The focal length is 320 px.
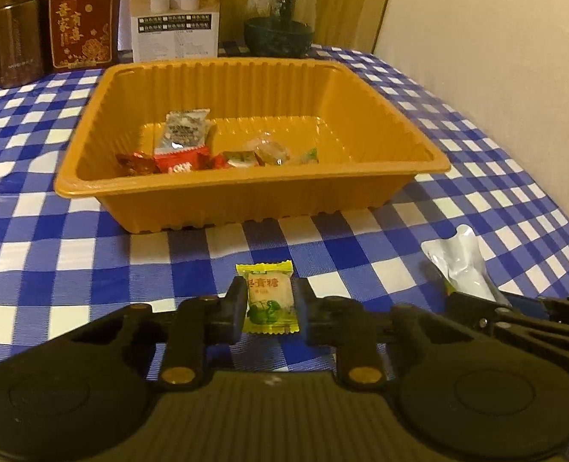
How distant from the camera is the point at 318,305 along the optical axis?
10.4cm

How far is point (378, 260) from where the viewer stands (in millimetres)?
233

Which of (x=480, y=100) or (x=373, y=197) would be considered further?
(x=480, y=100)

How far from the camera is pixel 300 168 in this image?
0.609ft

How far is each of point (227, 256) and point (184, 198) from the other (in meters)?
0.05

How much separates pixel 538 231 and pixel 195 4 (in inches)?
21.78

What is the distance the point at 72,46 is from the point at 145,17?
137 mm

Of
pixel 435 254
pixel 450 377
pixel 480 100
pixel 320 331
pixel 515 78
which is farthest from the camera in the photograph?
pixel 480 100

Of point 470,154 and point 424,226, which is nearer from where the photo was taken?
point 424,226

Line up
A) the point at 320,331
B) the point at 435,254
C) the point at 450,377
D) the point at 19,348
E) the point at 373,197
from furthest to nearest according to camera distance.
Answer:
the point at 373,197
the point at 435,254
the point at 19,348
the point at 320,331
the point at 450,377

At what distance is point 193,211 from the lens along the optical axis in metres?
0.20

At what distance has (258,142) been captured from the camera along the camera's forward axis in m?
0.29

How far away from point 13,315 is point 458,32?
0.72 m

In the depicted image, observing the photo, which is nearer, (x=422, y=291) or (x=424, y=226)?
(x=422, y=291)

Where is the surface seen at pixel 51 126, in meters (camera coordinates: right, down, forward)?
(-0.271, -0.117, 0.282)

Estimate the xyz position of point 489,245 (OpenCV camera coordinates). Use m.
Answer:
(0.201, 0.018, 0.266)

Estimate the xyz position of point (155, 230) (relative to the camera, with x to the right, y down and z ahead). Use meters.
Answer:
(-0.092, 0.001, 0.215)

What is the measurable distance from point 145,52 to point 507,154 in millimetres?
598

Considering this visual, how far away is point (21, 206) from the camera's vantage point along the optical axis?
0.20 metres

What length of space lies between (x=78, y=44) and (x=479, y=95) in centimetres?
68.4

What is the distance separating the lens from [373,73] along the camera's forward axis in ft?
1.82

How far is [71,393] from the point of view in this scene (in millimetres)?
47

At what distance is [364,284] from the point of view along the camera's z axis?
216mm
